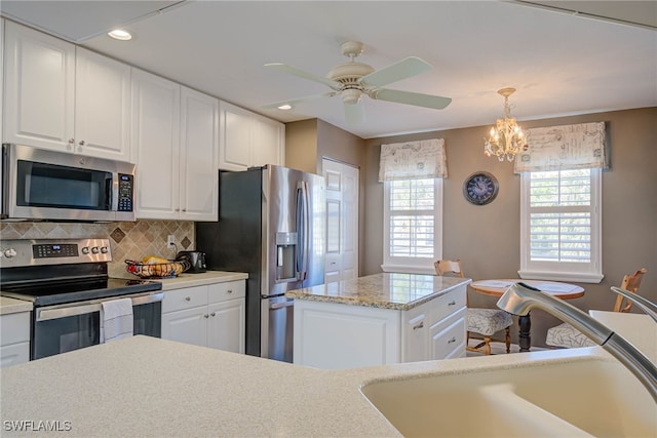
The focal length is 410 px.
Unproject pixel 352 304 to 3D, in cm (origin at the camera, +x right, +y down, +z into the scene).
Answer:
(12, 43, 206)

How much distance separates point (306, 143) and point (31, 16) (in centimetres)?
250

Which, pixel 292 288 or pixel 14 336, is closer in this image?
pixel 14 336

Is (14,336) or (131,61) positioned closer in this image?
(14,336)

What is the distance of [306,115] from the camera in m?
4.05

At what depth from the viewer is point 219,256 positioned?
3521 mm

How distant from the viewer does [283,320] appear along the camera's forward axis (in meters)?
3.45

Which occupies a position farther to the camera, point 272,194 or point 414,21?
point 272,194

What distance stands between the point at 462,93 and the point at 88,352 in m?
3.24

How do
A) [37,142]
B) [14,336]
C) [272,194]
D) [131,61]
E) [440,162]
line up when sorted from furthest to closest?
1. [440,162]
2. [272,194]
3. [131,61]
4. [37,142]
5. [14,336]

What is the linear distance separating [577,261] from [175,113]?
12.8 ft

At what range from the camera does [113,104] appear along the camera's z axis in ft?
8.98

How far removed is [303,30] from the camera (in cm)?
234

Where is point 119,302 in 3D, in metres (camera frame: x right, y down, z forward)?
(-1.20, 0.48, 2.33)

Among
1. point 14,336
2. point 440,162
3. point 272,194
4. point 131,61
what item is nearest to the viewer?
point 14,336

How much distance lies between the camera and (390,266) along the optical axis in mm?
4930

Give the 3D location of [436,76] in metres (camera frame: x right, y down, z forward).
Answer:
(0.80, -1.05, 3.00)

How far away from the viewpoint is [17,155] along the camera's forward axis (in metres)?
2.19

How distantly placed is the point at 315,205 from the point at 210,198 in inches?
37.6

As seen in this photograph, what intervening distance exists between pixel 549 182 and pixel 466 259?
3.77ft

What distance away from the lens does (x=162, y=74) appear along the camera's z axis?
9.91ft

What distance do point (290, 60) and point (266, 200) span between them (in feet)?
3.64

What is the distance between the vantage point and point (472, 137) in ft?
14.7
